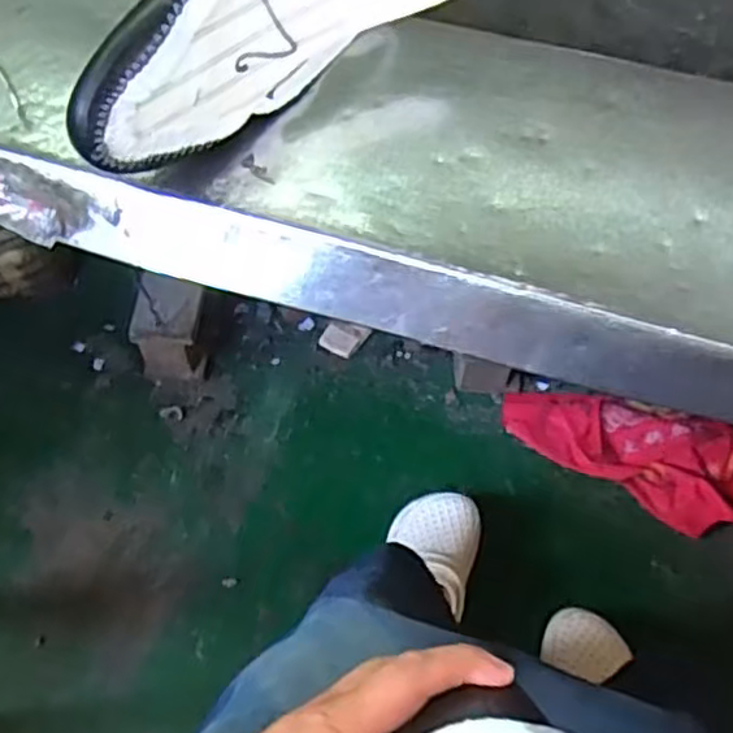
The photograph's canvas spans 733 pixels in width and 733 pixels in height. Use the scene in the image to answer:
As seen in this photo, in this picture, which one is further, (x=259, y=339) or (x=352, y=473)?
(x=259, y=339)

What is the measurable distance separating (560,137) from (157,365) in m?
0.813

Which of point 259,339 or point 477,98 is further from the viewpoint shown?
point 259,339

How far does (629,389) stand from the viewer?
18.33 inches

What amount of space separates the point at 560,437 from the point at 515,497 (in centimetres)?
11.7

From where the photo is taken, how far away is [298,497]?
3.771ft

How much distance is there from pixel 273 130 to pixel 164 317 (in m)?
0.668

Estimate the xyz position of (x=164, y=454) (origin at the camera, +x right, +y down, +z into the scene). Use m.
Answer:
(-0.296, 0.128, 1.177)

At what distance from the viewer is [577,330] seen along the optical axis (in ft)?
1.490

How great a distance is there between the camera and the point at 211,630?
1042 mm

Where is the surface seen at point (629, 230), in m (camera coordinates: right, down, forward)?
(0.156, -0.081, 0.487)

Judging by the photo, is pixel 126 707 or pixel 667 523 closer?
pixel 126 707

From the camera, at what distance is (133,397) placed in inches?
47.99

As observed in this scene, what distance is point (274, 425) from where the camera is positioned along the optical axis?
1209 millimetres

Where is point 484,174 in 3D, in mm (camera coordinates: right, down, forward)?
(73, -120, 506)

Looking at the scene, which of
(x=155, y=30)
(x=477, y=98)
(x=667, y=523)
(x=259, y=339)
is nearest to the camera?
(x=155, y=30)

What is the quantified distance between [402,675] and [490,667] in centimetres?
3.7

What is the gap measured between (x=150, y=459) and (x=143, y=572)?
6.64 inches

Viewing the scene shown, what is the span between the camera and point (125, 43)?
436 millimetres

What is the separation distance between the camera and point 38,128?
53.9 cm

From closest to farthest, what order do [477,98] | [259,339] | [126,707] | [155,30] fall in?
[155,30] → [477,98] → [126,707] → [259,339]

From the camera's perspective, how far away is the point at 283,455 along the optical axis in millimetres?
1184

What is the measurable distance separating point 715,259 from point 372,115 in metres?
0.231
